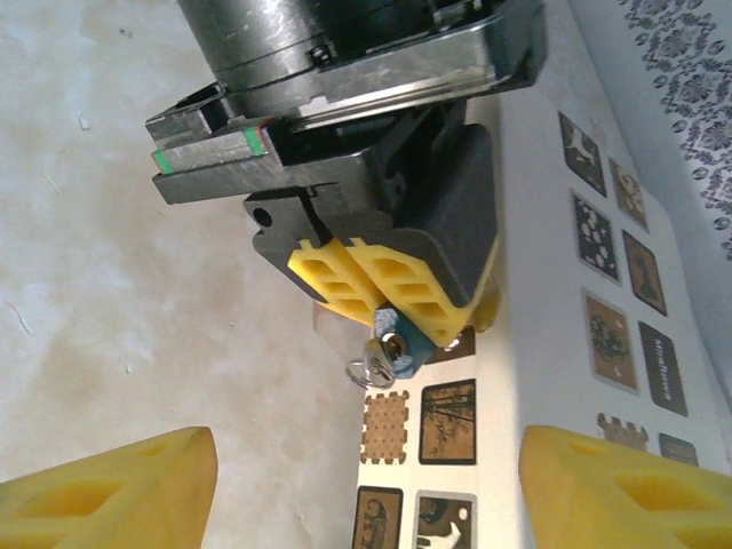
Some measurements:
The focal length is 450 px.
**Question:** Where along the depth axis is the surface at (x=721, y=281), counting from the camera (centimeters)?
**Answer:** Around 47.8 centimeters.

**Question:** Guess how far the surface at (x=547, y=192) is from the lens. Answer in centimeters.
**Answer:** Approximately 19.7 centimeters.

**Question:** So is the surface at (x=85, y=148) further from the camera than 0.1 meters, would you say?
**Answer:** yes

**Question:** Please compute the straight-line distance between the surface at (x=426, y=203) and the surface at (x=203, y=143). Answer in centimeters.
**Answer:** roughly 5.5 centimeters

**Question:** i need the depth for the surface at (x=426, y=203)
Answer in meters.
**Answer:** 0.109 meters, roughly.

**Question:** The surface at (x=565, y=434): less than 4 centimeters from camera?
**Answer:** no

